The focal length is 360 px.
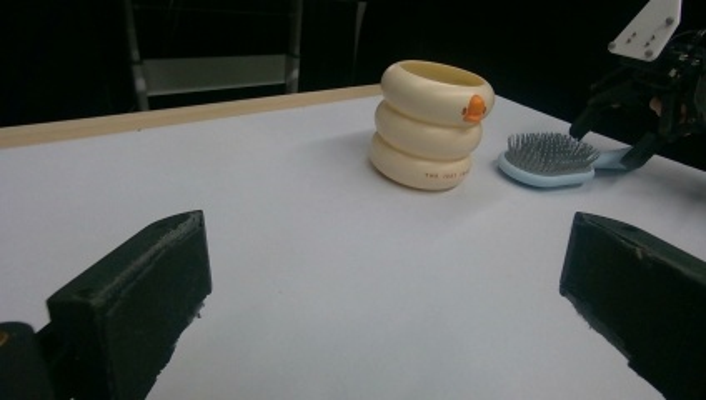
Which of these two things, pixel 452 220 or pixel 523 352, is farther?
pixel 452 220

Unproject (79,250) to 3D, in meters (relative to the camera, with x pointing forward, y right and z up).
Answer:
(0.220, -0.168, -0.031)

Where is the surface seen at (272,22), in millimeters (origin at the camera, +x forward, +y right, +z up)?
(1719, -386, 848)

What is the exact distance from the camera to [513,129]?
21.33 inches

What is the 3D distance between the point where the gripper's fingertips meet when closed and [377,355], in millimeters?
110

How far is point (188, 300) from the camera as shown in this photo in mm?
77

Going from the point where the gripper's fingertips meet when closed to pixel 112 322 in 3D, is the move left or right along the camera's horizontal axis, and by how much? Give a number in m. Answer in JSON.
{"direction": "left", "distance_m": 0.046}

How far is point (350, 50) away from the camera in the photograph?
7.365ft

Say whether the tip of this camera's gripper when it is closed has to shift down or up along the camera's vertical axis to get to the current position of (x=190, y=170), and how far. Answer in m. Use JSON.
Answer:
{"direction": "up", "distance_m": 0.033}

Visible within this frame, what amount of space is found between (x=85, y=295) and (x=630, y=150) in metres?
0.492

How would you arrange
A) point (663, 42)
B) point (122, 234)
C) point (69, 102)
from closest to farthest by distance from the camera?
point (122, 234)
point (663, 42)
point (69, 102)

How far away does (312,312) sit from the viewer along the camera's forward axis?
0.210 m

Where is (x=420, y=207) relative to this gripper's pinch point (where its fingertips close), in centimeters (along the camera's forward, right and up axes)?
(20.8, 5.0, 0.1)

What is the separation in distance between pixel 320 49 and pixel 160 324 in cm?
225.8

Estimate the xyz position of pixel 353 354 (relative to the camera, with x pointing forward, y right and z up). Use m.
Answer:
(0.192, 0.000, -0.082)

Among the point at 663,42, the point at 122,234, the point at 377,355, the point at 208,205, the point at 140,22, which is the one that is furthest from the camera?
the point at 140,22

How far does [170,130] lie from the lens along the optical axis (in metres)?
0.367

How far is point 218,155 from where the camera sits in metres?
0.343

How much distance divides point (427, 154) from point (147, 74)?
1.529 m

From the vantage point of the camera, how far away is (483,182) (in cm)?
38.0

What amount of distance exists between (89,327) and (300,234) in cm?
21.4

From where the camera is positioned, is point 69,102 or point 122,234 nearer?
point 122,234

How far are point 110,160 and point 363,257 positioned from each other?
233 mm

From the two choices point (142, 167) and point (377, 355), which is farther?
point (142, 167)

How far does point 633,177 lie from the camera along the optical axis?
460mm

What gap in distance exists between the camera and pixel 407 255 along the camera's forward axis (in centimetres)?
26.5

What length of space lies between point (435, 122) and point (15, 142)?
1.195 ft
